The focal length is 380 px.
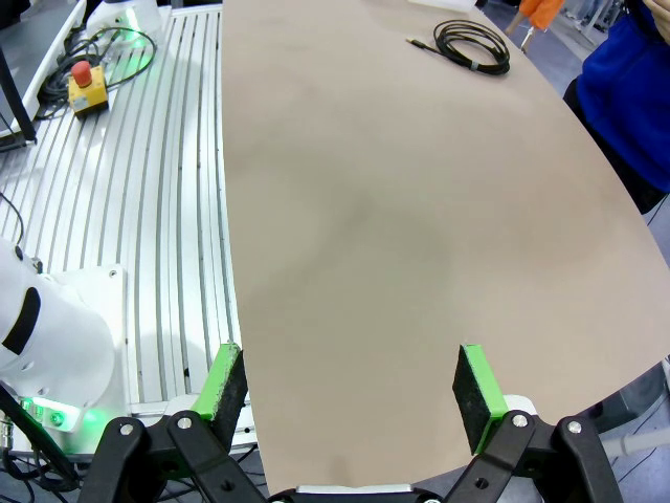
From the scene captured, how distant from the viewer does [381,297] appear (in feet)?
1.08

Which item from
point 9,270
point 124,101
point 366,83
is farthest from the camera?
point 124,101

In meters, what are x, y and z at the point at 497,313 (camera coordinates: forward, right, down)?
(0.339, 0.155, 0.050)

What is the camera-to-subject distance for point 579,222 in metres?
0.42

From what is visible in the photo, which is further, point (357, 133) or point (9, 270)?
point (357, 133)

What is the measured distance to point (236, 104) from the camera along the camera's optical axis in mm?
429

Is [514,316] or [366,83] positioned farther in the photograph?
[366,83]

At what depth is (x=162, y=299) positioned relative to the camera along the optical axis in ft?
1.47

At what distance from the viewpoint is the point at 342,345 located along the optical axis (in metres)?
0.30

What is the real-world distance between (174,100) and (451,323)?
2.061 feet

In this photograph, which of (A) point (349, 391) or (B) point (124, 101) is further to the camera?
(B) point (124, 101)

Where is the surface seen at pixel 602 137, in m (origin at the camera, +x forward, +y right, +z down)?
(0.681, 0.608, -0.283)

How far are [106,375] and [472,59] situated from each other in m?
0.74

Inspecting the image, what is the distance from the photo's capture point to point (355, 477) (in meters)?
0.25

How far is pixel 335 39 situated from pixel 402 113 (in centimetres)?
20.4

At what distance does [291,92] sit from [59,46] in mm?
735

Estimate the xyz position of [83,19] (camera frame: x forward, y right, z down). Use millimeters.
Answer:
(781, -763, -730)

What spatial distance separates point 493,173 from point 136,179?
52.0cm

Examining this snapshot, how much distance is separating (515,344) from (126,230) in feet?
1.69

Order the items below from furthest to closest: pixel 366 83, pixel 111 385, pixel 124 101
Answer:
pixel 124 101, pixel 366 83, pixel 111 385

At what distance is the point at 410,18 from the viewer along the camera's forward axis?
0.62 metres

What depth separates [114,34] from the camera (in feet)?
2.18

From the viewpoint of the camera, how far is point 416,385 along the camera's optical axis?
0.30 meters
